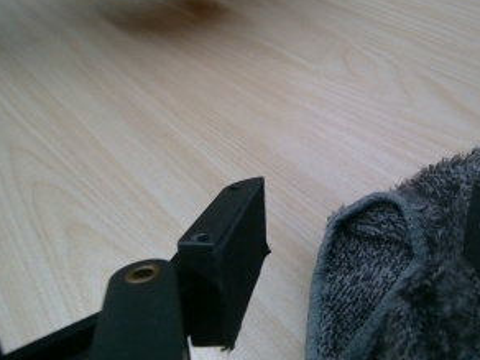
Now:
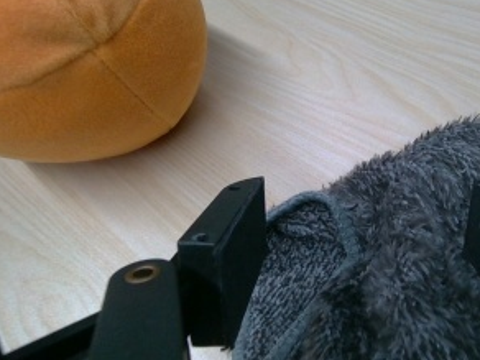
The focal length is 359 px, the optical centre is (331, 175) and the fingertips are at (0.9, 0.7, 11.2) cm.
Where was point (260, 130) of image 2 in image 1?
[320, 133]
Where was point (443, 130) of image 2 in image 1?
out of view
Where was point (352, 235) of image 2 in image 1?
[421, 237]
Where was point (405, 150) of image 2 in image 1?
[473, 154]
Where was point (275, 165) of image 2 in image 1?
[335, 166]
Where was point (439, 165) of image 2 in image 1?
out of view
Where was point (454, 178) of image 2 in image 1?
out of view
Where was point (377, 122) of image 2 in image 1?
[435, 127]
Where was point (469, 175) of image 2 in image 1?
out of view
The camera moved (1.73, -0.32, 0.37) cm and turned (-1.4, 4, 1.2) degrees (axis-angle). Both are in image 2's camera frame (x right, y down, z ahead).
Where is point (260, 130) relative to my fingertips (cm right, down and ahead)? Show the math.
Same point in image 1: (320, 133)
Lens distortion: small
Corrected for the turn = (320, 133) rotated by (1.4, -4, -1.2) degrees = (294, 124)
Shift in x = 294 - 260 = 34 px
Pixels from centre = 294 - 331 = -37 px
Depth = (focal length * move right - pixels from centre * move ahead) / shift = (359 * 1.73 - (-37) * 0.37) / 34 = (621.07 - (-13.69)) / 34 = 634.76 / 34 = 18.7 cm
Right of the camera = (x - centre x) * depth / focal length = (260 - 331) * 18.7 / 359 = -3.7 cm
Down from the camera = (y - centre y) * depth / focal length = (130 - 175) * 18.7 / 359 = -2.3 cm
From the fingertips = (right, down, depth) - fingertips = (-3.7, -2.3, 18.7) - (0.9, 0.7, 11.2) = (-4.6, -3.0, 7.5) cm
If I closed now, would that point be between the fingertips? no
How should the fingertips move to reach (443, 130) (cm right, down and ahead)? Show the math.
Same point in image 1: out of view, so can't triangulate
Estimated depth: about 14.2 cm
Right of the camera = (x - centre x) * depth / focal length = (443 - 331) * 14.2 / 359 = 4.4 cm
Down from the camera = (y - centre y) * depth / focal length = (130 - 175) * 14.2 / 359 = -1.8 cm
From the fingertips = (right, down, depth) - fingertips = (4.4, -1.8, 14.2) - (0.9, 0.7, 11.2) = (3.5, -2.5, 3.0) cm
If I closed now, would that point be between the fingertips? no
